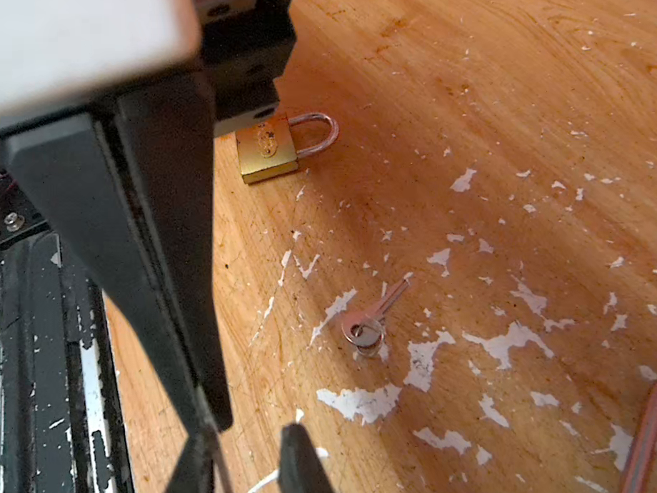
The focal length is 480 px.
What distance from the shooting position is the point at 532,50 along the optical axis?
0.36m

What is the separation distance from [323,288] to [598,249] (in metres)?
0.14

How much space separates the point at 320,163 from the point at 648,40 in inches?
9.29

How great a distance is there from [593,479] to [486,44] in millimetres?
274

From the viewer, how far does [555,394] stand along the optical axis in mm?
240

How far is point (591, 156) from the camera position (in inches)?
12.09

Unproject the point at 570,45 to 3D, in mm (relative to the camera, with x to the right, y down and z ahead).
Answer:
(169, -137, 362)

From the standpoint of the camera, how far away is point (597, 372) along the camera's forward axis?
0.800 ft

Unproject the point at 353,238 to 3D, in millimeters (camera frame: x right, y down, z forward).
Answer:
(12, -6, 295)

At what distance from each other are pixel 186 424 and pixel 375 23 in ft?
1.23

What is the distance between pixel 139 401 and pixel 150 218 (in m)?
0.19

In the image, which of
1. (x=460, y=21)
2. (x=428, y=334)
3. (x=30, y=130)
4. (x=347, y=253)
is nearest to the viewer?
(x=30, y=130)

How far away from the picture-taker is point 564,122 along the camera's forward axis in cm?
32.4

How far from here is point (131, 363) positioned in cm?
26.7

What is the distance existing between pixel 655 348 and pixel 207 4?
23.9 cm

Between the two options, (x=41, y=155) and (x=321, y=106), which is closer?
(x=41, y=155)

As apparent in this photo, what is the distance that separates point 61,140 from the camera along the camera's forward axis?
0.289ft

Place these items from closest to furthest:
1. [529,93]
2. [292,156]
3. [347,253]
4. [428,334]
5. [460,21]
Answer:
1. [428,334]
2. [347,253]
3. [292,156]
4. [529,93]
5. [460,21]

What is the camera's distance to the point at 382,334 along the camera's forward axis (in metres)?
0.26

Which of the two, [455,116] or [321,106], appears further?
[321,106]

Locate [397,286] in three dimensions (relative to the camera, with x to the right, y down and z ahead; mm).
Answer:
(34, 18, 274)

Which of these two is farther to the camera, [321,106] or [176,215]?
[321,106]

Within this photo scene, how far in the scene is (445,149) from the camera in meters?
0.32
